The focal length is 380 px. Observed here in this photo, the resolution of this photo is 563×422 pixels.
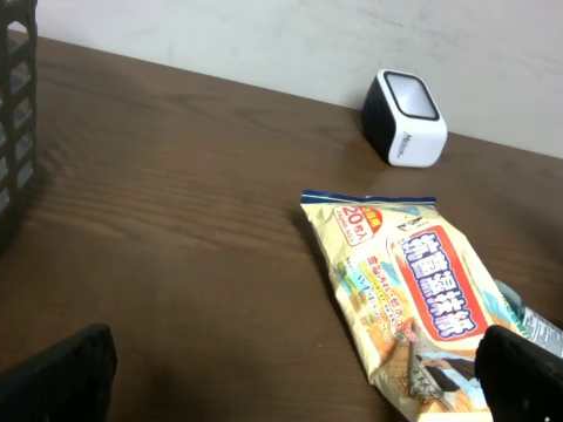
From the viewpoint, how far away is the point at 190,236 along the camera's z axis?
314 millimetres

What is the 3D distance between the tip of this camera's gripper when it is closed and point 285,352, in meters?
0.176

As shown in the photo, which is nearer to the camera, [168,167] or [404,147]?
[168,167]

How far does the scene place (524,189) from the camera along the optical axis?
563 millimetres

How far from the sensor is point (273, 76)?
22.29 inches

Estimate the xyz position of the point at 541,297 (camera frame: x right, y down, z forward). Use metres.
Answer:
(0.266, 0.088, 0.379)

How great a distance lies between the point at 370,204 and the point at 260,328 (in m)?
0.128

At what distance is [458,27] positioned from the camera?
1.765 feet

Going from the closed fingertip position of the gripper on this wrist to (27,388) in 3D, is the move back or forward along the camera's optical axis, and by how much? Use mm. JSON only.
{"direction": "back", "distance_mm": 25}

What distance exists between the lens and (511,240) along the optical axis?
1.457ft

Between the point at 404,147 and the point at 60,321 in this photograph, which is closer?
the point at 60,321

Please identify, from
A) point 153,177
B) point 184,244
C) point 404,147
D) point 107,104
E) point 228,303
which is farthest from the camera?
point 404,147

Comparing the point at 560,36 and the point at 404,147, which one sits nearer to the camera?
the point at 404,147

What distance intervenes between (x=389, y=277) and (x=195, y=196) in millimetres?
186

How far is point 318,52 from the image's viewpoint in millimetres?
548

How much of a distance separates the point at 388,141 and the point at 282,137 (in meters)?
0.137

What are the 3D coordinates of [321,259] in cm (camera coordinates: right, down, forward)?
(3.6, 4.3, 33.5)

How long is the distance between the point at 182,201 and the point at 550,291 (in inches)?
15.23

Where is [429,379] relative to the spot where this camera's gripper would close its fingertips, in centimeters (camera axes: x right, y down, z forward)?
(8.5, 6.5, 12.4)

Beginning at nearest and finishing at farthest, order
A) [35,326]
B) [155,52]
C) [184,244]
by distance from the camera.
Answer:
[35,326], [184,244], [155,52]

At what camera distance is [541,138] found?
0.673m

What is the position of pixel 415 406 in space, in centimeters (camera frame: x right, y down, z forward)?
(7.6, 11.1, 21.3)

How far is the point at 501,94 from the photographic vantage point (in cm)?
61.1

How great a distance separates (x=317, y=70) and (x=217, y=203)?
0.314m

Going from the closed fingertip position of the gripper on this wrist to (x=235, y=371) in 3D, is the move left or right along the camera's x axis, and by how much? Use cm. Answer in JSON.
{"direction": "left", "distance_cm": 3.1}

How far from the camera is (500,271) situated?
1.286 ft

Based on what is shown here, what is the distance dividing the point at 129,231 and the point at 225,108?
248mm
